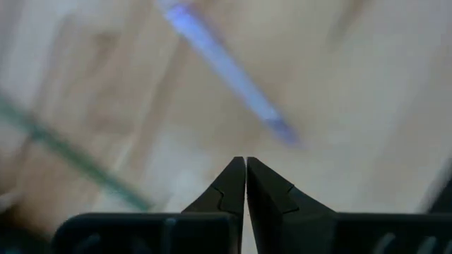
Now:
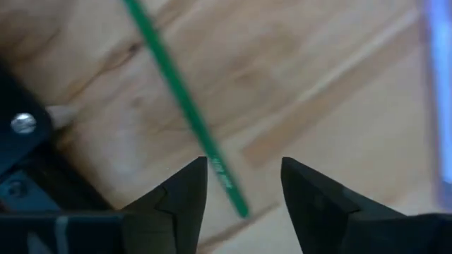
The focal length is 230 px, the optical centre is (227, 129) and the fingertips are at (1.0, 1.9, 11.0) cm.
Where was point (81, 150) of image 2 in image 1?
[32, 217]
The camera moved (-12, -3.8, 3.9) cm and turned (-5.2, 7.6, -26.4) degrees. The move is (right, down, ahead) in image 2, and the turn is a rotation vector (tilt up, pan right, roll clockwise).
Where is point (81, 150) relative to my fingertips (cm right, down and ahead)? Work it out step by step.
Same point in image 1: (32, 217)
Lens distortion: small
With the camera's turn undone = (32, 217) rotated by (5.2, -7.6, 26.4) degrees = (-41, 91)
Shift in x = -41 - 81 = -122 px
Pixels from centre = -41 - 227 = -268 px
Depth = (focal length × move right - pixels from centre × move ahead) / shift = (230 × (-12) - (-268) × 3.9) / (-122) = (-2760 - (-1045.2)) / (-122) = -1714.8 / (-122) = 14.1 cm
Right of the camera = (x - centre x) × depth / focal length = (81 - 227) × 14.1 / 230 = -9.0 cm
Down from the camera = (y - centre y) × depth / focal length = (150 - 129) × 14.1 / 230 = 1.3 cm
From the fingertips = (right, down, depth) - fingertips = (-9.0, 1.3, 14.1) - (1.0, 1.9, 11.0) = (-10.0, -0.6, 3.1) cm
Between the fingers? no
